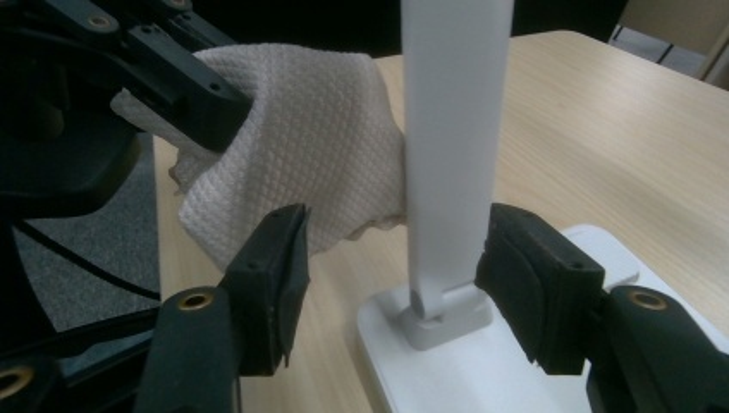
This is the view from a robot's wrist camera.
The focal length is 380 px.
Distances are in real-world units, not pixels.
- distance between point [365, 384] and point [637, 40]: 2.958 m
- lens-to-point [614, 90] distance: 0.423 m
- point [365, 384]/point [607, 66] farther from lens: point [607, 66]
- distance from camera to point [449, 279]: 0.163 m
